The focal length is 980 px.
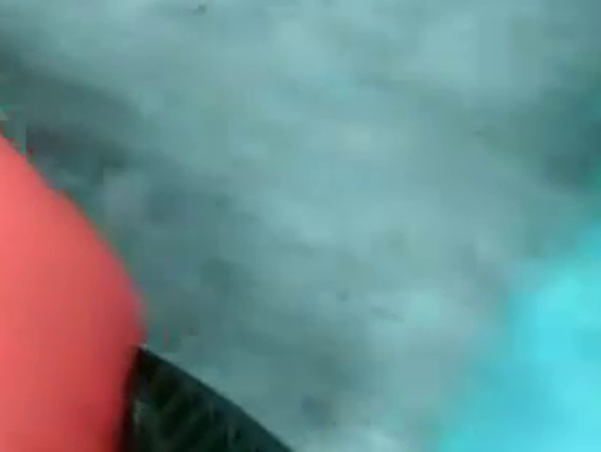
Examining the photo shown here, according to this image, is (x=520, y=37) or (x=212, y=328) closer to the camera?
(x=520, y=37)

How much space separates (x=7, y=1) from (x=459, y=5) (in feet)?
0.201

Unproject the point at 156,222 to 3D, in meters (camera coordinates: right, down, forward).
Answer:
(-0.023, -0.001, 0.153)

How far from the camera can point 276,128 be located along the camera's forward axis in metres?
0.145

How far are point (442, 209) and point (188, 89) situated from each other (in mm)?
43

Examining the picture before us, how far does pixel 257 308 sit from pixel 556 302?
1.90 inches

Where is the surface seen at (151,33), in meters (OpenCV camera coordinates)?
(-0.021, -0.027, 0.136)

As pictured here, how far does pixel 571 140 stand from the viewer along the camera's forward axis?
148 millimetres

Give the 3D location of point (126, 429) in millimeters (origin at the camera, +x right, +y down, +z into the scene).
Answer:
(-22, 26, 123)

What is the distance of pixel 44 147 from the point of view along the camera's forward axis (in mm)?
144

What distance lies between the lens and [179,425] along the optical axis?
117 mm

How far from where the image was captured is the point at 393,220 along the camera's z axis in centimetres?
15.5

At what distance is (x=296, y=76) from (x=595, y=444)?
0.210 feet

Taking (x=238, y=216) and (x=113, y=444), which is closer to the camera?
(x=113, y=444)

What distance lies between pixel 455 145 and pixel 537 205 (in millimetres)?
17

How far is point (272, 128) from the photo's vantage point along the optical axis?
145mm

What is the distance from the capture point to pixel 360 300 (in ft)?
0.534

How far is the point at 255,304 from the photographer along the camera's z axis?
0.533 feet

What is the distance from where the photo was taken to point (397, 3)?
136mm

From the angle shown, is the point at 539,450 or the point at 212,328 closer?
the point at 539,450

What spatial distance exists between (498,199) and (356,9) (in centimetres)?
3.8
